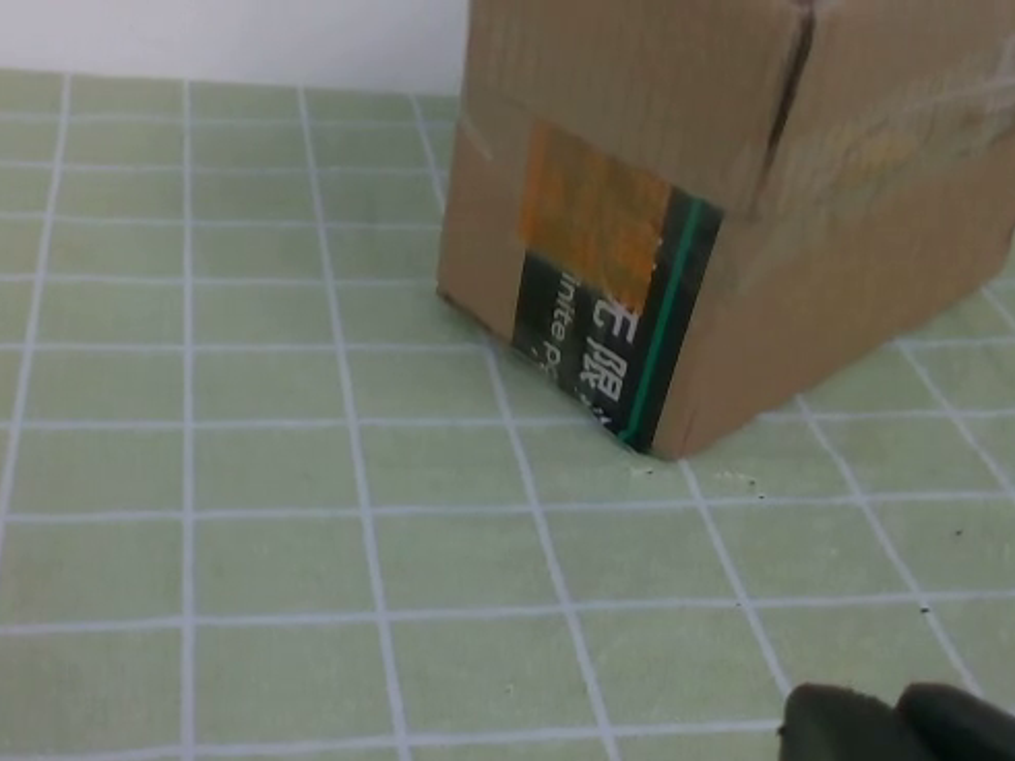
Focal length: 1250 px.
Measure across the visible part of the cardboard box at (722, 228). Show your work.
True span ≈ 20.5 cm
Endpoints: (445, 228), (1013, 228)
Span in pixels = 1013 − 445 = 568 px
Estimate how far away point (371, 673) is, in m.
0.308
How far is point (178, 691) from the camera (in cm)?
29.9
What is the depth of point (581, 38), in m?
0.330
